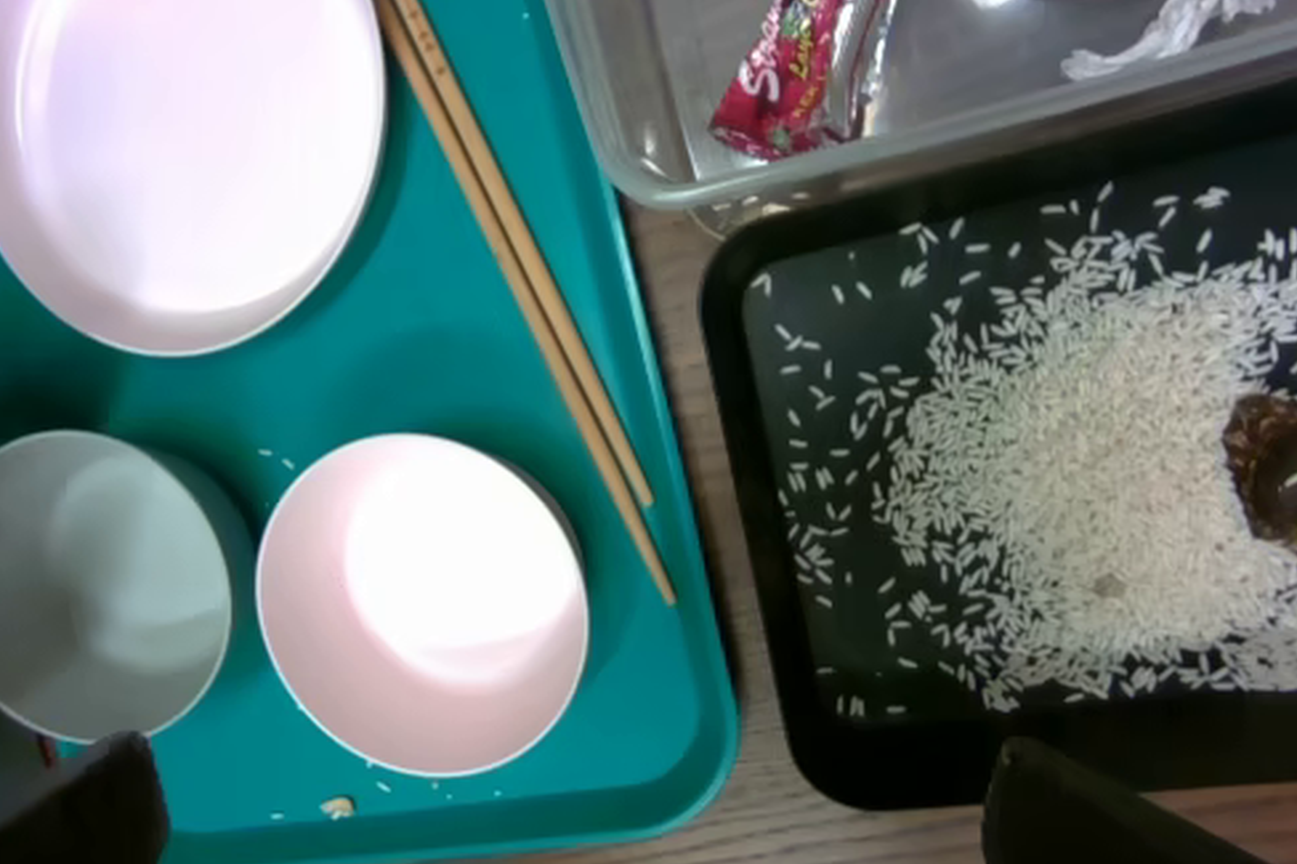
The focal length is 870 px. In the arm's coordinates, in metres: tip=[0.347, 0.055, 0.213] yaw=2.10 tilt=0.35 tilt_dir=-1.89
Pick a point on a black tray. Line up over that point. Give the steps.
Black tray: at (1199, 737)
Going straight down, the gripper lands at: (716, 468)
Offset right in the image ~ 0.155 m
Offset up in the image ~ -0.077 m
Image right, in the arm's axes = (cos(yaw), sin(yaw)) = (cos(2.10), sin(2.10)) = (-0.505, 0.863)
Image up, in the arm's axes = (-sin(yaw), cos(yaw)) = (-0.863, -0.505)
Move = offset right * image right + offset up * image up = 0.155 * (-0.505, 0.863) + (-0.077) * (-0.863, -0.505) = (-0.012, 0.173) m
New position = tip + move = (0.347, 0.055) + (-0.012, 0.173) = (0.335, 0.228) m
Distance to move = sqrt((-0.012)**2 + 0.173**2) = 0.173 m
Lined up already (within 0.02 m)? 0.173 >= 0.02, so no
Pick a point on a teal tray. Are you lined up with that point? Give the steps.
Teal tray: at (402, 352)
Going straight down, the gripper lands at: (716, 468)
Offset right in the image ~ -0.118 m
Offset up in the image ~ 0.038 m
Image right, in the arm's axes = (cos(yaw), sin(yaw)) = (cos(2.10), sin(2.10)) = (-0.505, 0.863)
Image up, in the arm's axes = (-sin(yaw), cos(yaw)) = (-0.863, -0.505)
Move = offset right * image right + offset up * image up = -0.118 * (-0.505, 0.863) + 0.038 * (-0.863, -0.505) = (0.027, -0.121) m
New position = tip + move = (0.347, 0.055) + (0.027, -0.121) = (0.374, -0.066) m
Distance to move = sqrt(0.027**2 + (-0.121)**2) = 0.124 m
Lined up (within 0.02 m)? 0.124 >= 0.02, so no
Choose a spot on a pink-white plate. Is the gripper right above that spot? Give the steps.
Pink-white plate: at (421, 572)
Going straight down, the gripper lands at: (716, 468)
Offset right in the image ~ -0.111 m
Offset up in the image ~ -0.047 m
Image right, in the arm's axes = (cos(yaw), sin(yaw)) = (cos(2.10), sin(2.10)) = (-0.505, 0.863)
Image up, in the arm's axes = (-sin(yaw), cos(yaw)) = (-0.863, -0.505)
Move = offset right * image right + offset up * image up = -0.111 * (-0.505, 0.863) + (-0.047) * (-0.863, -0.505) = (0.097, -0.072) m
New position = tip + move = (0.347, 0.055) + (0.097, -0.072) = (0.444, -0.017) m
Distance to move = sqrt(0.097**2 + (-0.072)**2) = 0.121 m
Lined up (within 0.02 m)? 0.121 >= 0.02, so no
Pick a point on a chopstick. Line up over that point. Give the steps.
Chopstick: at (508, 256)
Going straight down, the gripper lands at: (716, 468)
Offset right in the image ~ -0.075 m
Offset up in the image ~ 0.073 m
Image right, in the arm's axes = (cos(yaw), sin(yaw)) = (cos(2.10), sin(2.10)) = (-0.505, 0.863)
Image up, in the arm's axes = (-sin(yaw), cos(yaw)) = (-0.863, -0.505)
Move = offset right * image right + offset up * image up = -0.075 * (-0.505, 0.863) + 0.073 * (-0.863, -0.505) = (-0.025, -0.102) m
New position = tip + move = (0.347, 0.055) + (-0.025, -0.102) = (0.322, -0.047) m
Distance to move = sqrt((-0.025)**2 + (-0.102)**2) = 0.105 m
Lined up already (within 0.02 m)? 0.105 >= 0.02, so no
